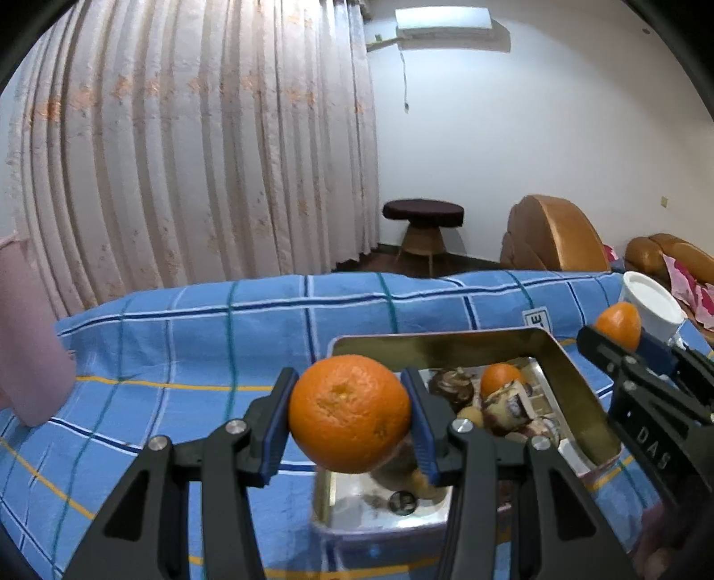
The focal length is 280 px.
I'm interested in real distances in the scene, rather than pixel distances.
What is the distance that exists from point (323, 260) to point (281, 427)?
1796 millimetres

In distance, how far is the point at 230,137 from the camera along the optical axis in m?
0.959

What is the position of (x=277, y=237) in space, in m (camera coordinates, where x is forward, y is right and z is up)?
(1.366, -0.373, 0.356)

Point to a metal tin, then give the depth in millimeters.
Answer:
(576,379), 154 millimeters

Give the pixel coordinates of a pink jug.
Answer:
(31, 339)

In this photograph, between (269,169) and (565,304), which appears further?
(269,169)

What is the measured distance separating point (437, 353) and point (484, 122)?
2320 mm

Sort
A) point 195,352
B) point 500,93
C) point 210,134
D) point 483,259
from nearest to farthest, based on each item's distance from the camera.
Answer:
point 195,352 < point 210,134 < point 500,93 < point 483,259

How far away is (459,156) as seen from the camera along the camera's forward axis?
1.894m

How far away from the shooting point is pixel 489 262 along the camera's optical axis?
7.195 feet

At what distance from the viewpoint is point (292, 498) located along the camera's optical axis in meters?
0.142

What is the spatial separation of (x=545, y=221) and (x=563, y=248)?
0.185m

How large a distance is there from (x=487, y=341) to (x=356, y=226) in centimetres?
200.6

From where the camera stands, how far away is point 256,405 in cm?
8.6

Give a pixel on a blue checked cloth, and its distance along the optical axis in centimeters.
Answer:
(223, 330), 24.3 centimeters

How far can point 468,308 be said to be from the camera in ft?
0.799

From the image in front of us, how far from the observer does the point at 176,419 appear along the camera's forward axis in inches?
7.55

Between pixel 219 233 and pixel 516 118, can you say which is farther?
pixel 516 118

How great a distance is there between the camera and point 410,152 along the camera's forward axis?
2.044m

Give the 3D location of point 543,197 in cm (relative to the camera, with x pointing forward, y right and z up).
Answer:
(103.8, 97.6, 54.2)
